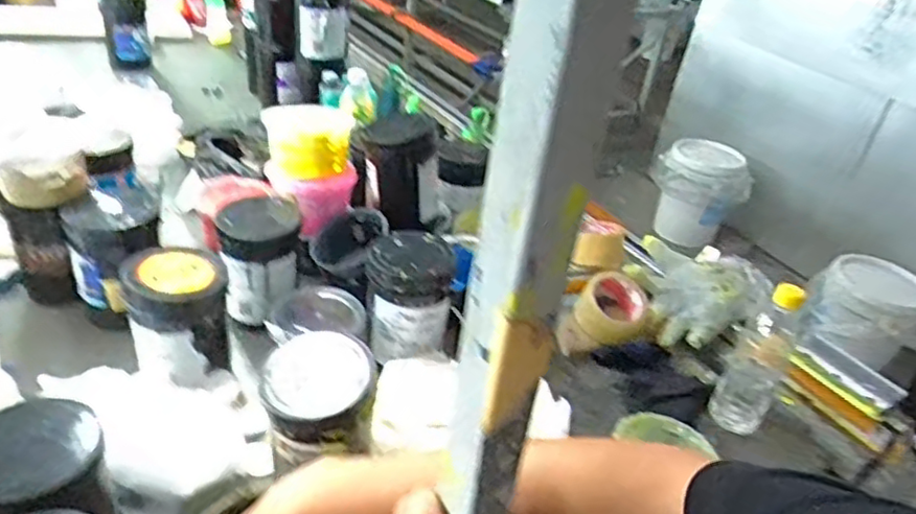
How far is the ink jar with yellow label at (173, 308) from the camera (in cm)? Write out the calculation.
Edge pixels: (179, 246), (179, 385)
Physical size ≈ 16.6 cm
Size in the image = 385 - 246 = 139 px
Focal length ≈ 670 px
Depth = focal length · physical size / size in the image = 670 · 16.6 / 139 = 80.0 cm
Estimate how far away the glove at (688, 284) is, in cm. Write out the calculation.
Edge pixels: (634, 280), (770, 281)
Physical size ≈ 21.4 cm
Size in the image = √((770 - 634)² + (281 - 280)²) = 136 px
Depth = focal length · physical size / size in the image = 670 · 21.4 / 136 = 105.4 cm
